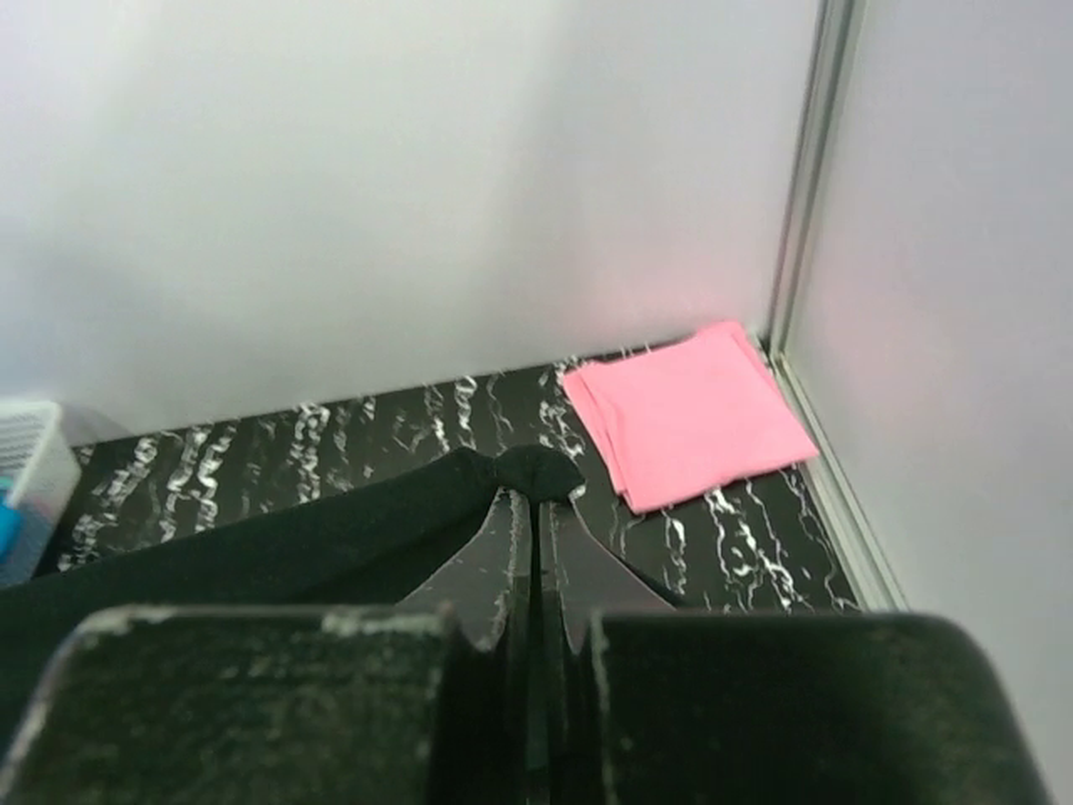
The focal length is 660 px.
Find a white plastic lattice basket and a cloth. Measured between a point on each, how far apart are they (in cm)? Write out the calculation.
White plastic lattice basket: at (39, 465), depth ~ 77.6 cm
Cloth: at (688, 418), depth ~ 78.6 cm
Difference in the image plane ~ 77.8 cm
Depth difference = 78.6 - 77.6 = 1.0 cm
Straight-line distance = sqrt(difference in the image plane**2 + depth difference**2) = sqrt(77.8**2 + 1.0**2) = 77.8 cm
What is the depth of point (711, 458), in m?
0.748
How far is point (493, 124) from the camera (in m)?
0.638
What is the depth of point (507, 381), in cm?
88.5
